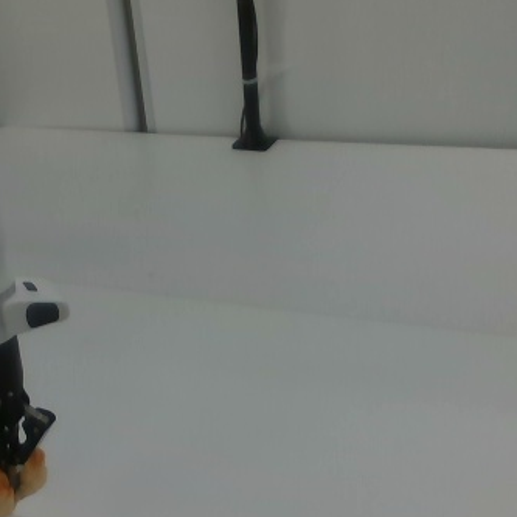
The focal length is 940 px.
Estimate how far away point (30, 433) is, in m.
0.903
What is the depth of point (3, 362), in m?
0.871
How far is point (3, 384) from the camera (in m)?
0.878
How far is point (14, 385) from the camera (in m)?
0.890
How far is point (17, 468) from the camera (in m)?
0.951
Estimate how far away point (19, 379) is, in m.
0.897
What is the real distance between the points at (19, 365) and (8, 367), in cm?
2.0
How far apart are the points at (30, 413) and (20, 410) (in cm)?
1.0
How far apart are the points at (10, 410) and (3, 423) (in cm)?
1.8
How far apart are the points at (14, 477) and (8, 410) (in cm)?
8.5
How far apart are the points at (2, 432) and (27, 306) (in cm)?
13.5
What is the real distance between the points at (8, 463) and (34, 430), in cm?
6.0
